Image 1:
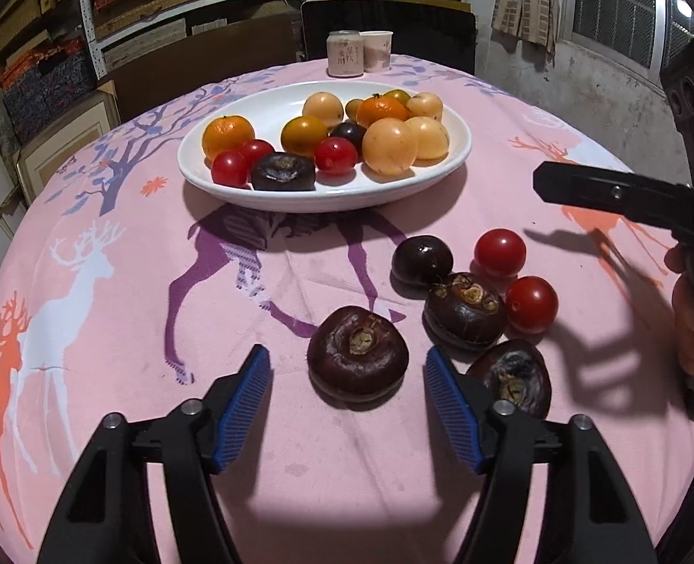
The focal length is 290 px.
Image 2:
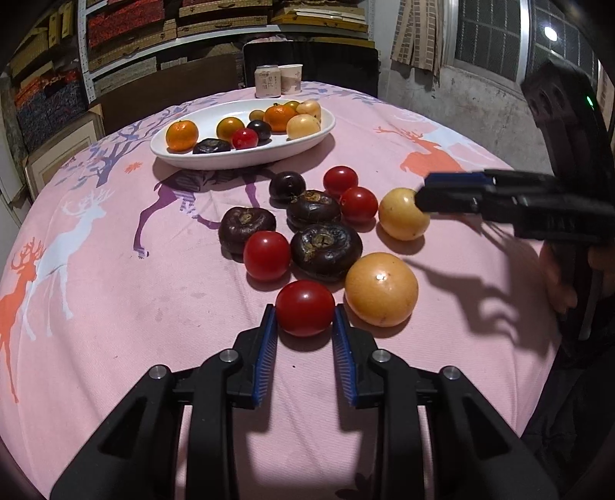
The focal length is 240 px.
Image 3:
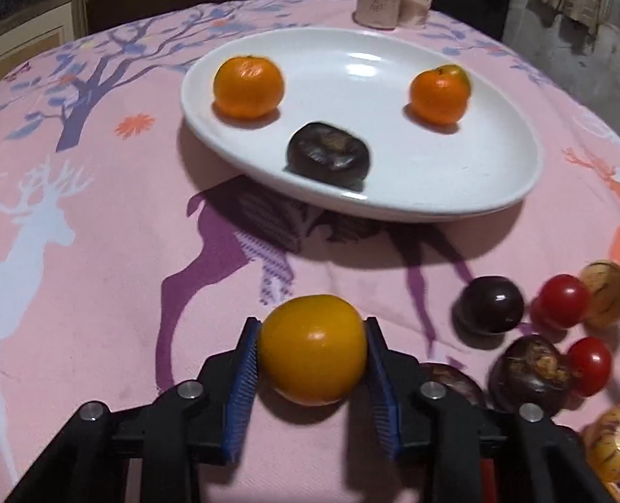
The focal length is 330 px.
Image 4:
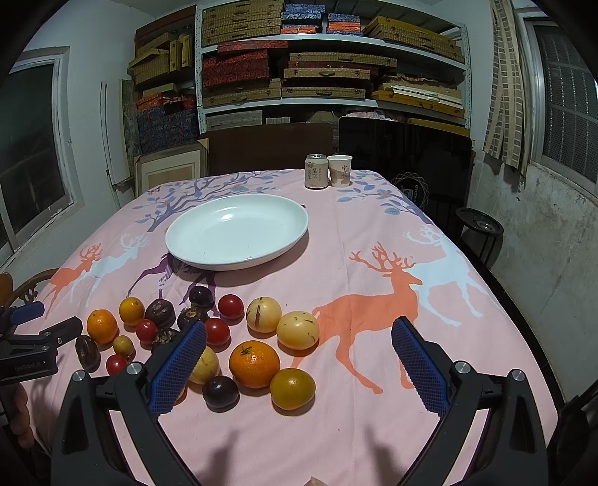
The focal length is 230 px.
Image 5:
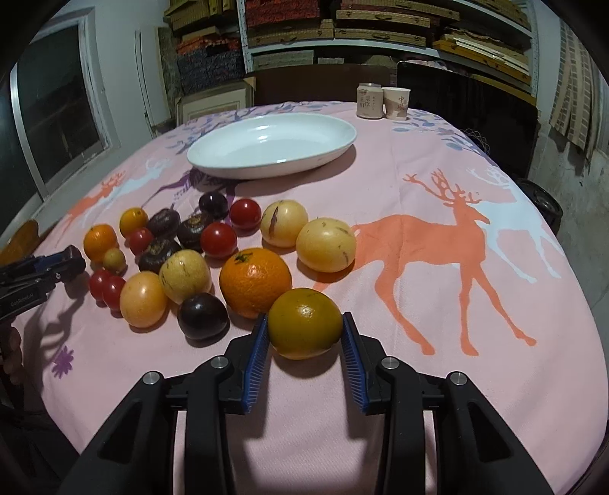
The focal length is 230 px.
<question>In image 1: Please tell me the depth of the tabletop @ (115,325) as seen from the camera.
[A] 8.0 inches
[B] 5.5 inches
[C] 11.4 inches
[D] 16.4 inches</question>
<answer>[B] 5.5 inches</answer>
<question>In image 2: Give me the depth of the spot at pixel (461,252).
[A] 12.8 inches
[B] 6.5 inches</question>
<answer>[B] 6.5 inches</answer>
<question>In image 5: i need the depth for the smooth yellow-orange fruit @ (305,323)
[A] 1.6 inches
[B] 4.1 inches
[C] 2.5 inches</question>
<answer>[B] 4.1 inches</answer>
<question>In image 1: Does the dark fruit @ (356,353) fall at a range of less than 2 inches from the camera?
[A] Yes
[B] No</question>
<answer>[B] No</answer>
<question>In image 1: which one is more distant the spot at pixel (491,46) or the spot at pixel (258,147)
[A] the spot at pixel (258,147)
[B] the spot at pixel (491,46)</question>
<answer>[B] the spot at pixel (491,46)</answer>
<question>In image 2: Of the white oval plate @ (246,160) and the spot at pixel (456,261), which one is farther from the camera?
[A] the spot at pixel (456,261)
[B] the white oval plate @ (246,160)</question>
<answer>[B] the white oval plate @ (246,160)</answer>
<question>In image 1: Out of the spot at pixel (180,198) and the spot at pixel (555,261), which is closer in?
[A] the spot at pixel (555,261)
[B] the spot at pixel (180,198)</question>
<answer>[A] the spot at pixel (555,261)</answer>
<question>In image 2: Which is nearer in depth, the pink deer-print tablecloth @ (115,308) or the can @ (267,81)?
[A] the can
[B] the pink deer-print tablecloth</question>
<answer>[B] the pink deer-print tablecloth</answer>
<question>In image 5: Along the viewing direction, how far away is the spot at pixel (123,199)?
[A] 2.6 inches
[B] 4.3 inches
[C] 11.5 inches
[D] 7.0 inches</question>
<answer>[C] 11.5 inches</answer>
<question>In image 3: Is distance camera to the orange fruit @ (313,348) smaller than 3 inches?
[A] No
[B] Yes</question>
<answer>[A] No</answer>
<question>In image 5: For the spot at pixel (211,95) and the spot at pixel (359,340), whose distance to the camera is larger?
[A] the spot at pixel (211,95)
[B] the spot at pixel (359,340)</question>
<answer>[A] the spot at pixel (211,95)</answer>
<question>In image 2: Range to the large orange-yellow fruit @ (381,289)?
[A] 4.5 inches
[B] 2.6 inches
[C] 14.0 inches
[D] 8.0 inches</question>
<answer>[A] 4.5 inches</answer>
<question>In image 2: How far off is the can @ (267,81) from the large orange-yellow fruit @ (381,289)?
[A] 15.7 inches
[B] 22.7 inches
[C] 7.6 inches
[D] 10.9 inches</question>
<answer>[B] 22.7 inches</answer>
